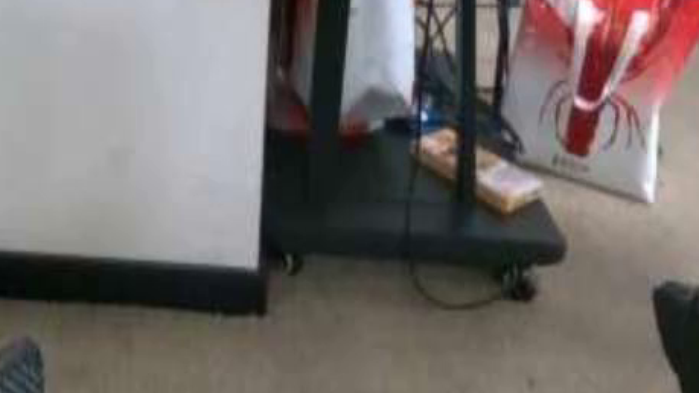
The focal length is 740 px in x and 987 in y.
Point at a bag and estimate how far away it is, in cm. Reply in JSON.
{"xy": [609, 32], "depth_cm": 121.5}
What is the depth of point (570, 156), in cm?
130.7
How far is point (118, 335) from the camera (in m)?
0.88
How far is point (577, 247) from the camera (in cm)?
115.1
